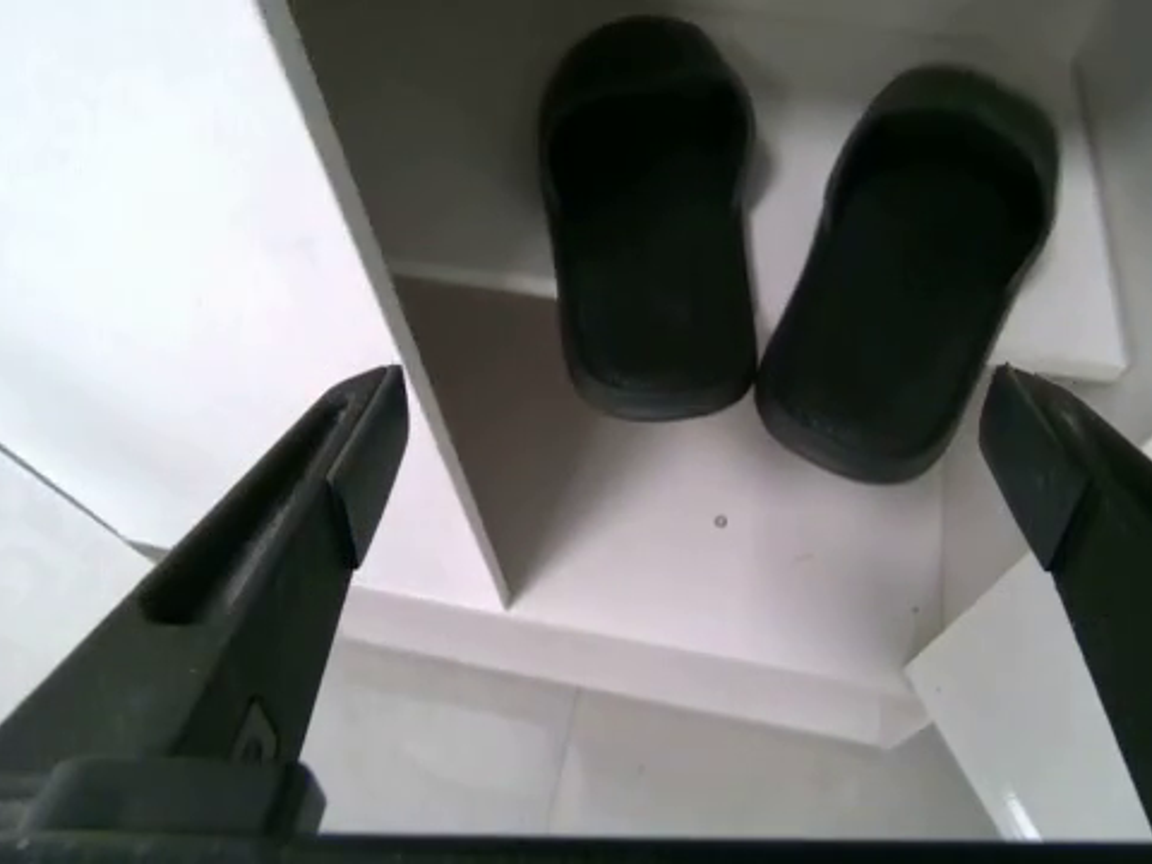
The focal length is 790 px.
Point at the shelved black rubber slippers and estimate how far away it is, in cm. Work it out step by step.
Pixel: (651, 229)
Endpoints: (548, 219), (742, 219)
Apparent span = 742 − 548 = 194 px
Physical span ≈ 7.4 cm
Distance from the camera = focal length × physical span / apparent span = 790 × 7.4 / 194 = 30.1 cm
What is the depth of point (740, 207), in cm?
30.3
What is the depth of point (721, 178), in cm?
30.4
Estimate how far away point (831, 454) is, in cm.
25.8
